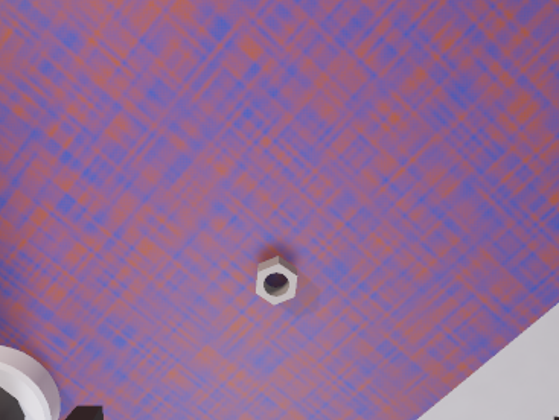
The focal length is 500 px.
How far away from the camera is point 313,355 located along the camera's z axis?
0.354 m

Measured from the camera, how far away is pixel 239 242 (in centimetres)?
32.9

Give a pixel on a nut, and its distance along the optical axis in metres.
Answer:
(276, 292), 0.330 metres

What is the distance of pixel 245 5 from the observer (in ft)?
0.940

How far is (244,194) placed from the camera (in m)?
0.319

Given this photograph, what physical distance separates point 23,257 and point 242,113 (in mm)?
179

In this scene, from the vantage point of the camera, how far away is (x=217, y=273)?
13.17 inches

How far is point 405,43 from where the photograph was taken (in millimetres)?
295

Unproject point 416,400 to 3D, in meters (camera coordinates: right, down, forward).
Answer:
(0.098, 0.138, 0.367)

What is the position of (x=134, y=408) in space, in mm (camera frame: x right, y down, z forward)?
(-108, 148, 364)

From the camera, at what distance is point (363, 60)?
297 millimetres

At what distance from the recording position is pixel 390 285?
340 mm
